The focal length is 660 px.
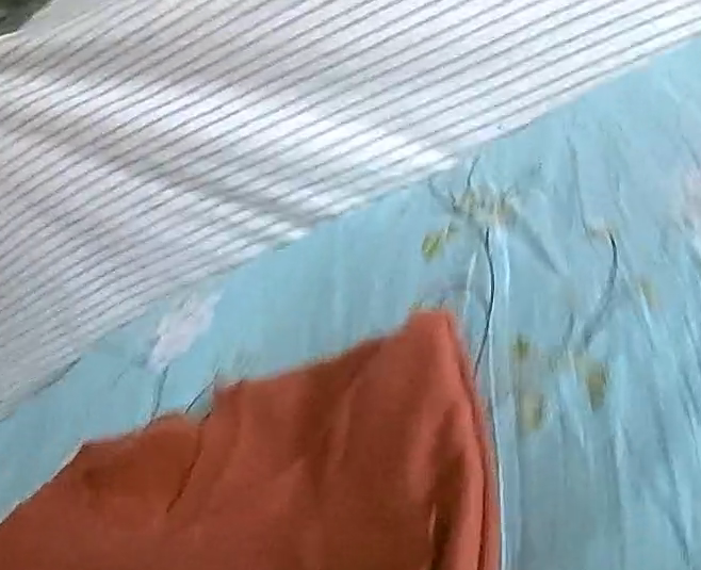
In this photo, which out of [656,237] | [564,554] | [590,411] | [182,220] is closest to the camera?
[564,554]

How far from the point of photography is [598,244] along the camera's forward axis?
0.306 m

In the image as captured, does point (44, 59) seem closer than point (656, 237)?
No

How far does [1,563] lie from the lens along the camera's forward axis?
40.7 centimetres

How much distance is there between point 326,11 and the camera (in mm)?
416

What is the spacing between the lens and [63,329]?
54.9 cm

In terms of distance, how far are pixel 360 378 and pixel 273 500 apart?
78mm

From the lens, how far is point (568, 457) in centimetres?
24.1

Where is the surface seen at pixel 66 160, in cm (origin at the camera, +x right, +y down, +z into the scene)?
(-20.8, -10.3, 46.3)

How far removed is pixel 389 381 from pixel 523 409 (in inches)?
2.52

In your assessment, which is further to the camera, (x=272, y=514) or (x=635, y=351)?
(x=272, y=514)

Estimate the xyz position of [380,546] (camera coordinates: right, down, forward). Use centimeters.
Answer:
(1.5, 10.5, 25.4)

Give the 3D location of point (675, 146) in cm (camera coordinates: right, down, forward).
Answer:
(17.9, -8.3, 32.0)

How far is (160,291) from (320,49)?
239mm

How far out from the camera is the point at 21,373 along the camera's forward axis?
580 mm

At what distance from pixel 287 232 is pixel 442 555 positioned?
310 millimetres

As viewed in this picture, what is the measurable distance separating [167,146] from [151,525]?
0.267m

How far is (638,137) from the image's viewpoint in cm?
34.5

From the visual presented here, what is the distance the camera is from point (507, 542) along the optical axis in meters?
0.233

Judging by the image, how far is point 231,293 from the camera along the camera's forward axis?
1.616 ft

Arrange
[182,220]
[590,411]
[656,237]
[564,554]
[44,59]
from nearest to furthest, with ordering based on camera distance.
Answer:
[564,554] → [590,411] → [656,237] → [44,59] → [182,220]

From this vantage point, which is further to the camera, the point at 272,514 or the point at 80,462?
the point at 80,462

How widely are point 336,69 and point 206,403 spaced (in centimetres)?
24.6
